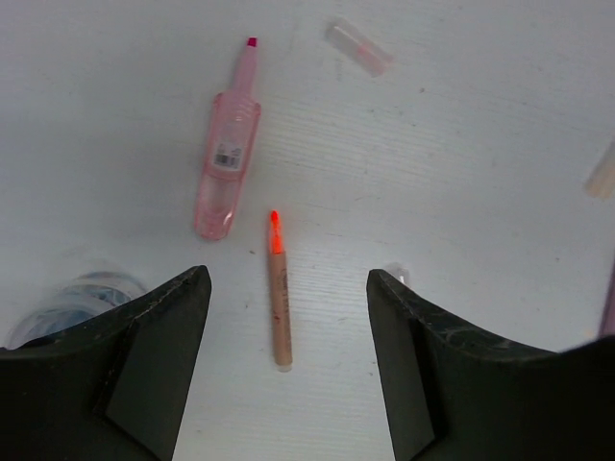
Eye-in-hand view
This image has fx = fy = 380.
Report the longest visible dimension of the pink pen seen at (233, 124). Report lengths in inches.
Roughly 4.6 in at its longest.
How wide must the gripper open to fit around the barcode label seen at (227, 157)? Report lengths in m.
Approximately 0.014 m.
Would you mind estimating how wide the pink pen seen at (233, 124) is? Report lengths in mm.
Around 25 mm across.
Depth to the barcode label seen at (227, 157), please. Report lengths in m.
Around 0.218 m.
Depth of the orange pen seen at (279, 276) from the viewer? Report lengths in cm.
I'd say 23.7 cm.
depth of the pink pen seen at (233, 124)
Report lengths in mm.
Somewhere near 217 mm.
